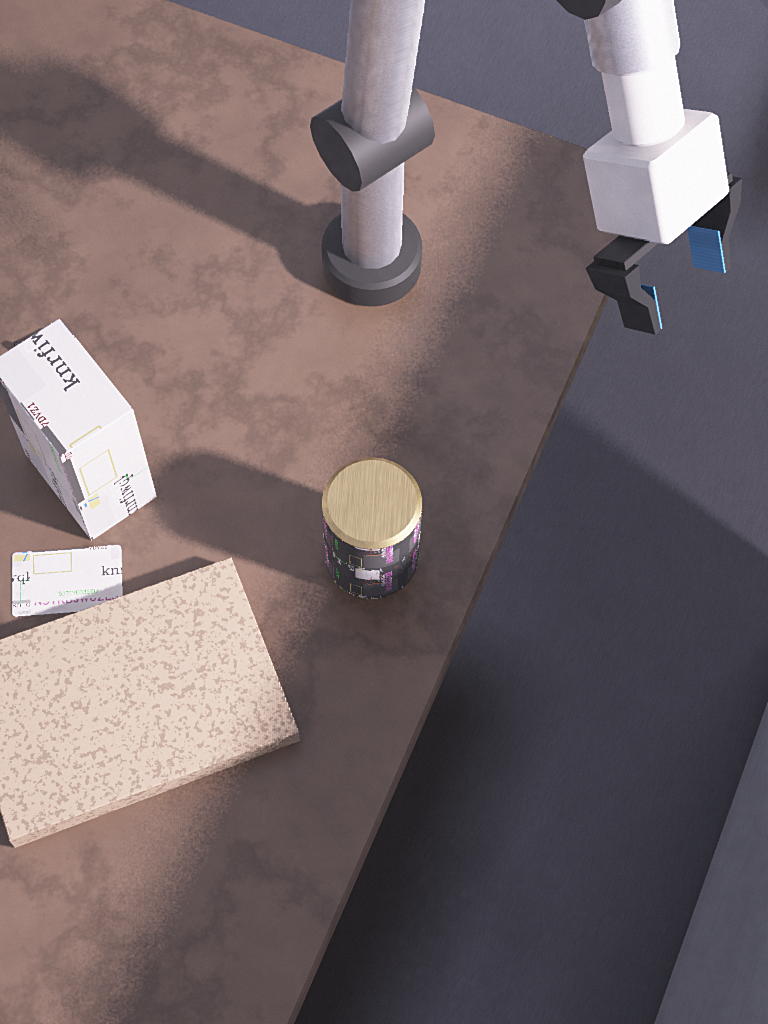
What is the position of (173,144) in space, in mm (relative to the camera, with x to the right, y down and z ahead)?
(-186, -325, 1548)

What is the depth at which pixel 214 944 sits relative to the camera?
126.8 centimetres

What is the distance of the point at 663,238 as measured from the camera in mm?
1009

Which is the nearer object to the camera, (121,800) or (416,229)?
(121,800)

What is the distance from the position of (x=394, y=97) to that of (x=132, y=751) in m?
0.51

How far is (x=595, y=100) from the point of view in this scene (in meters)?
2.45

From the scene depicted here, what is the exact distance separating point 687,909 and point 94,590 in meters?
0.93

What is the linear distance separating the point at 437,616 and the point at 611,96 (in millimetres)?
504

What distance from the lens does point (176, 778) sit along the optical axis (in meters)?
1.29

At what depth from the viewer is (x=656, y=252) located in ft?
7.72

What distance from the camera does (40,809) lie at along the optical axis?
1282mm

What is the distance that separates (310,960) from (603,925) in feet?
2.63

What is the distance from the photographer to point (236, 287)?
1490 millimetres

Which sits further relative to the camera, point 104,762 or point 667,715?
point 667,715

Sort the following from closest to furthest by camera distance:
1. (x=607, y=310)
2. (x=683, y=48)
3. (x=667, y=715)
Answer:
(x=667, y=715) → (x=607, y=310) → (x=683, y=48)

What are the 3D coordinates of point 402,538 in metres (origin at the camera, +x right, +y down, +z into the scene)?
(0.014, 0.019, 1.282)

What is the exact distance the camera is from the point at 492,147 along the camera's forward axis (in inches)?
61.01
